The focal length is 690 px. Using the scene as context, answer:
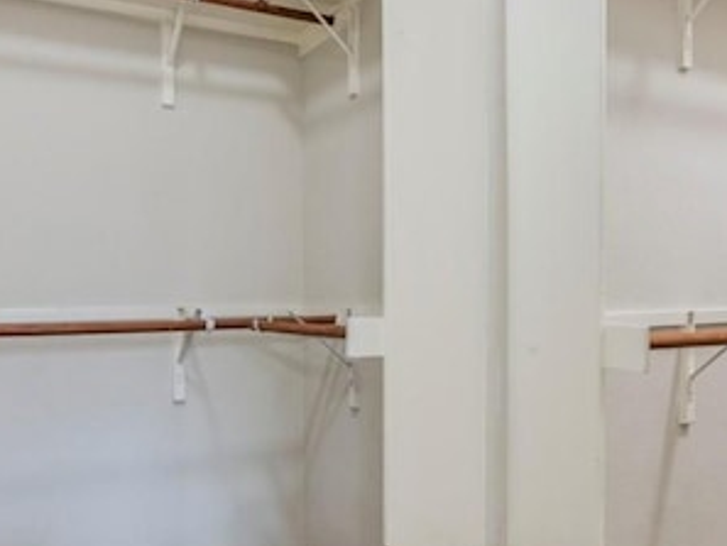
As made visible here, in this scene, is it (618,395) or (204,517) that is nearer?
(618,395)

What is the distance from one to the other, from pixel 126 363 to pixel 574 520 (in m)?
1.44

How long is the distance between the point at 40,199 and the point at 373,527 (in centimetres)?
144

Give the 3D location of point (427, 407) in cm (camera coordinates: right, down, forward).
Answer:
(14, 31, 160)

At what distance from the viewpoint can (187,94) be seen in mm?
2309

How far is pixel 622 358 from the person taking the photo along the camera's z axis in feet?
4.71

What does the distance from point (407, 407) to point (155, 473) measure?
111cm

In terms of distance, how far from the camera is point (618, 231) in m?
1.89

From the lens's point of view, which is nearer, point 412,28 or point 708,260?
point 412,28

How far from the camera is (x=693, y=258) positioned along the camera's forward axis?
2059 mm

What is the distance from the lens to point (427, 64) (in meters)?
1.61

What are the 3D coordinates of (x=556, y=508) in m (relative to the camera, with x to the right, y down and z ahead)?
(0.42, 0.52, 1.54)

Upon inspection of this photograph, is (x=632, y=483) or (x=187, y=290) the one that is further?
(x=187, y=290)

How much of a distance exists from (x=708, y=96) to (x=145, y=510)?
218 centimetres

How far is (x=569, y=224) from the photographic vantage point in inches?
60.0

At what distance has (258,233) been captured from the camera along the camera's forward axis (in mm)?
2453

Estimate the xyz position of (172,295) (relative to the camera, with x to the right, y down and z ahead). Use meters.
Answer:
(-0.65, 0.08, 2.30)

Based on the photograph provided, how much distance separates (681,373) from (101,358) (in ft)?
5.76

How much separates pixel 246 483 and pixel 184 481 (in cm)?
23

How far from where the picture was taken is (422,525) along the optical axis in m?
1.59

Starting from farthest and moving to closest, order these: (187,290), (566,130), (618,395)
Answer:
(187,290) → (618,395) → (566,130)

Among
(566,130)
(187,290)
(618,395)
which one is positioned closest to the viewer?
(566,130)

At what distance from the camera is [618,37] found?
6.29 ft
